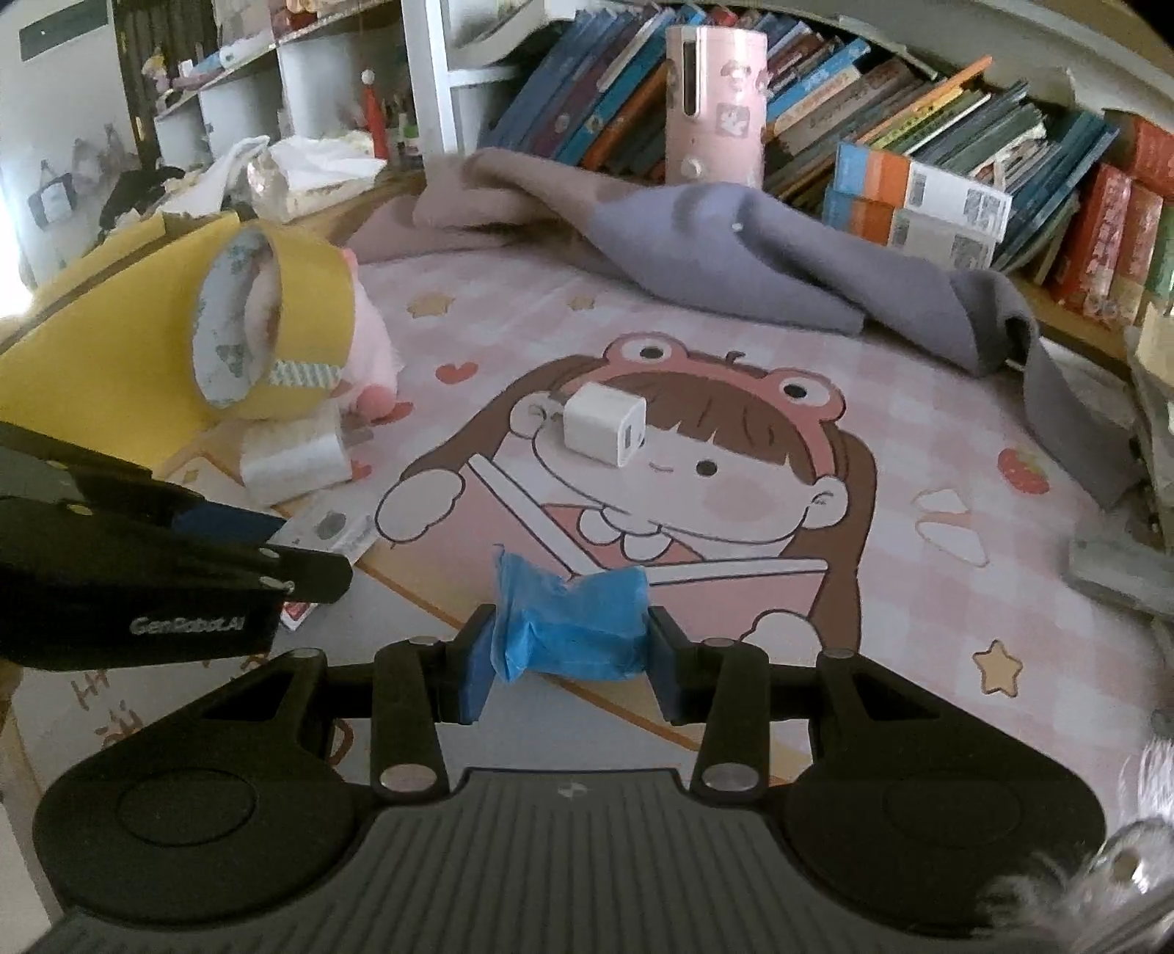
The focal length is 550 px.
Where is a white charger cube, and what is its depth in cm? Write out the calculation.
Position in the image: (604, 425)
Edges: (561, 411), (644, 437)
Size in the image = sqrt((644 - 561)^2 + (437 - 411)^2) = 87 px
Real size ≈ 3.9 cm
Distance from the camera = focal length * real size / size in the image = 550 * 3.9 / 87 = 24.7 cm
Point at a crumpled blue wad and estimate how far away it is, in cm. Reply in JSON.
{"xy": [569, 621], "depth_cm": 13.1}
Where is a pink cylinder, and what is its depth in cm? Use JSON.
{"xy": [715, 102], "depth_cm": 33.1}
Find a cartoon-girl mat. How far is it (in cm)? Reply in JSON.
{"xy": [843, 551], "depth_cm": 20.4}
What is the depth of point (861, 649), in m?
0.17
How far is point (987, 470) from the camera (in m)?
0.23
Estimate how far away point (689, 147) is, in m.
0.37
